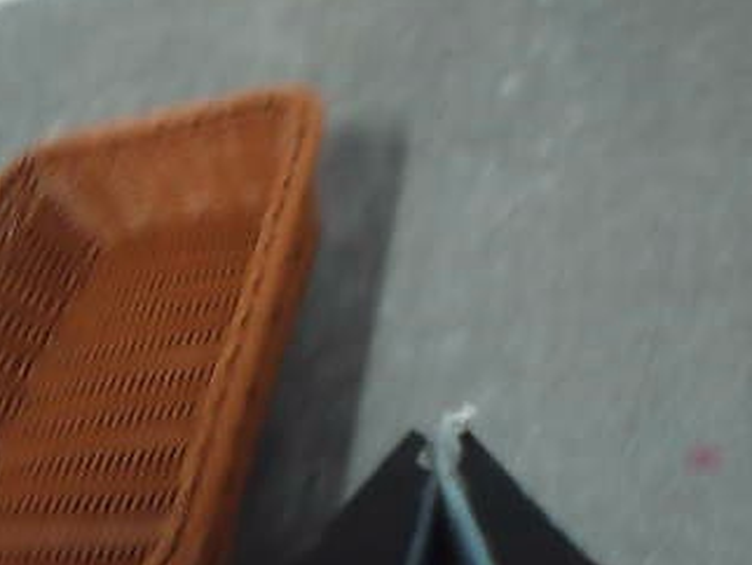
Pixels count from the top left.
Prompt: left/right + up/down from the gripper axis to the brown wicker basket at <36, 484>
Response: Shift 184 mm left and 197 mm down.

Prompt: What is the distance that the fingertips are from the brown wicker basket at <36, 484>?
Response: That's about 394 mm.

